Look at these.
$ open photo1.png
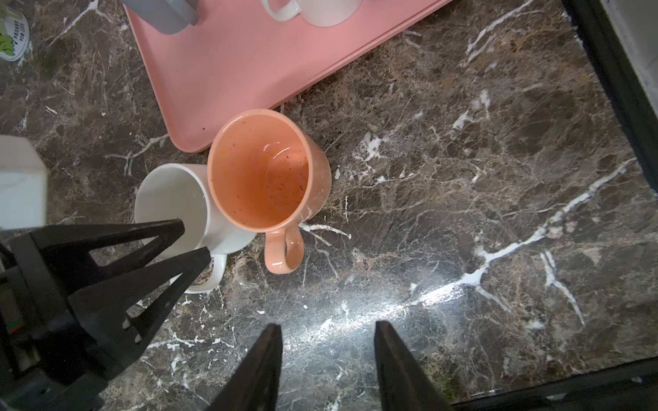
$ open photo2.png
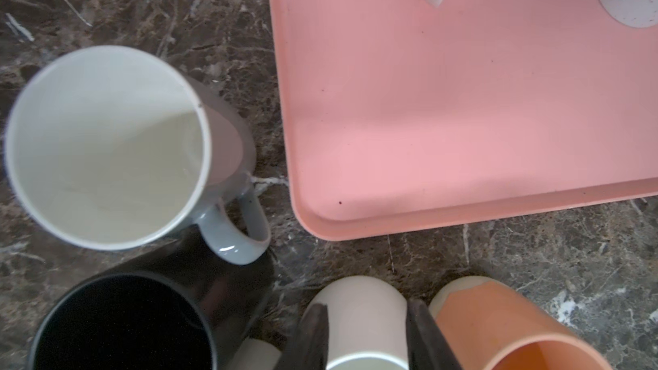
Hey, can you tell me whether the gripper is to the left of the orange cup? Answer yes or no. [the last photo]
yes
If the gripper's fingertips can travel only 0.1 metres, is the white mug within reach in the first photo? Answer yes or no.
no
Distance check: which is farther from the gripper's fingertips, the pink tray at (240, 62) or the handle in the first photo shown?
the pink tray
